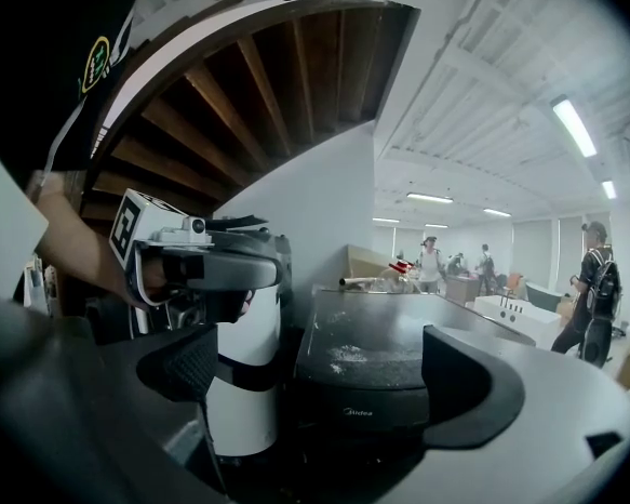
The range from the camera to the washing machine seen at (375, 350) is 0.29 m.
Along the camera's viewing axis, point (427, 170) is 2.34 m out.
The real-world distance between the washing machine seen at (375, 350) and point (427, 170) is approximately 3.23 m.
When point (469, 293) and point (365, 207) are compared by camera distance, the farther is point (469, 293).
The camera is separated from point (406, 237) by 5.52 m.
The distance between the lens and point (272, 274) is 0.13 m.
